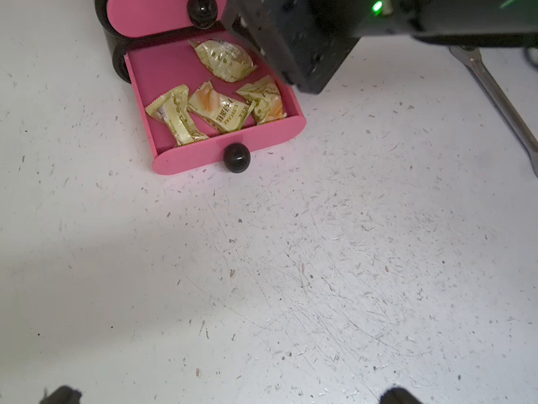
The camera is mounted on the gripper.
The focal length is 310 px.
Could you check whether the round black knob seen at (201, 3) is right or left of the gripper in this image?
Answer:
Left
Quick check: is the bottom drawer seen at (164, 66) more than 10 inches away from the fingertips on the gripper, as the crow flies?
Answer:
Yep
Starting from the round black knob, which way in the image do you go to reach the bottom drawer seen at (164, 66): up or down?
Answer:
Down
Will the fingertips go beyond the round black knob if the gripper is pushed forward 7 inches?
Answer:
Nope
